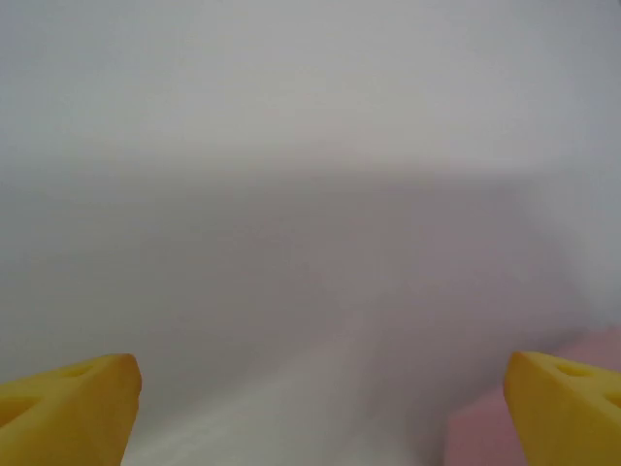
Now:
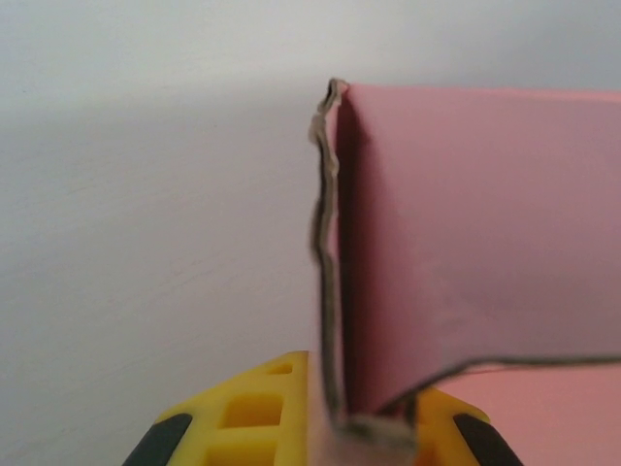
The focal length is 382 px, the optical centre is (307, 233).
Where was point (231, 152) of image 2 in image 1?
[357, 250]
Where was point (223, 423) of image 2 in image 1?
on the gripper
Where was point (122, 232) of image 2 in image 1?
[282, 315]
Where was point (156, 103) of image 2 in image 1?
[306, 200]
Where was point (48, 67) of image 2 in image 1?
[231, 159]
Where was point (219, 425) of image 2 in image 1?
on the gripper
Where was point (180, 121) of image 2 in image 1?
[323, 218]
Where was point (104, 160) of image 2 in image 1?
[270, 249]
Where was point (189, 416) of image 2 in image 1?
on the gripper
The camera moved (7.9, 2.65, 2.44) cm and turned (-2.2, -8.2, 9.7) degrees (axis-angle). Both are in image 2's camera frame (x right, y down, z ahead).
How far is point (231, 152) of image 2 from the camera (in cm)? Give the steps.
Same point in image 1: (357, 250)
Lens distortion: small
Without the rotation = (357, 250) rotated by (2.2, 8.2, -9.7) degrees = (415, 222)
Shift in x = 415 − 231 = 184 px
Pixels from centre = 415 − 307 = 108 px
Depth = (focal length × move right − pixels from centre × move ahead) / shift = (382 × 7.9 − 108 × 2.44) / 184 = (3017.8 − 263.52) / 184 = 2754.28 / 184 = 15.0 cm
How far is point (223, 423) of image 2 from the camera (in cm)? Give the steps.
Same point in image 1: it moves with the camera, so can't triangulate
Depth by eye ≈ 6.4 cm
